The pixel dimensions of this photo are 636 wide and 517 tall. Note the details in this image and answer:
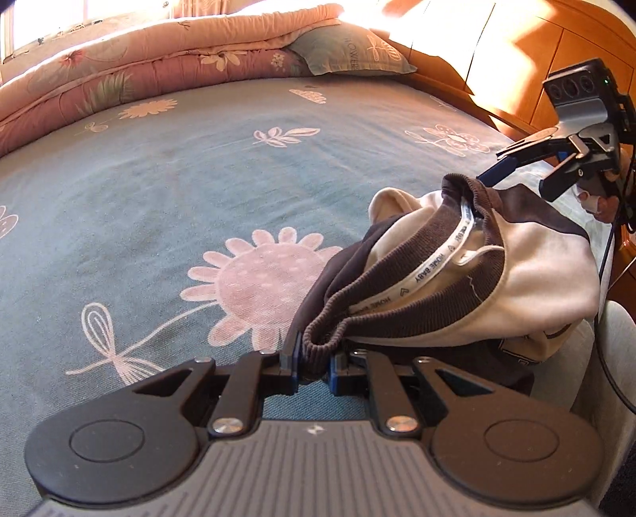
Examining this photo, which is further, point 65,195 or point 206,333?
point 65,195

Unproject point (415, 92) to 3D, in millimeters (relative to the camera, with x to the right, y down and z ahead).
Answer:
(338, -588, 824)

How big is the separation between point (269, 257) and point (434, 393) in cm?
20.3

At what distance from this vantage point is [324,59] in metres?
0.709

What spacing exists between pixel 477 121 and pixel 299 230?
0.793m

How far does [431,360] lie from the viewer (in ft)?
0.294

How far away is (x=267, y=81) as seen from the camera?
2.355ft

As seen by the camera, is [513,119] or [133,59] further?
[513,119]

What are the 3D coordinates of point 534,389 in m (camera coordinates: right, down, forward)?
(0.189, 0.104, 0.186)

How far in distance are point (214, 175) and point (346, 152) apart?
0.638ft

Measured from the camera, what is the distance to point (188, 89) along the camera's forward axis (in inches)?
25.83

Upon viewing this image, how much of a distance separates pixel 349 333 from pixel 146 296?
0.172 metres

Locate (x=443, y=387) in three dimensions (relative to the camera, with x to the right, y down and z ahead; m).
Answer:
(0.036, 0.033, 0.071)

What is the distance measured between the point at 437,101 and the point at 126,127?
88.6 cm

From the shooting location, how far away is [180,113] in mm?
499

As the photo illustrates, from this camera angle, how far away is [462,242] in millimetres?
134

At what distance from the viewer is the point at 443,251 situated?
5.14 inches

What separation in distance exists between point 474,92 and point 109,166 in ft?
3.251

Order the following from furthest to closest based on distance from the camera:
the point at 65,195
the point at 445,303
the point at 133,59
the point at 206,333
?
1. the point at 133,59
2. the point at 65,195
3. the point at 206,333
4. the point at 445,303

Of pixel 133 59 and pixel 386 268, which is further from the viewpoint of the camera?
pixel 133 59

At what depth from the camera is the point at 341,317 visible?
12.8cm

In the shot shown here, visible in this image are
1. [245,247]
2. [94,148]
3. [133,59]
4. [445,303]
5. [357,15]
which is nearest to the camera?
[445,303]

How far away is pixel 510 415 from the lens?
0.176 feet
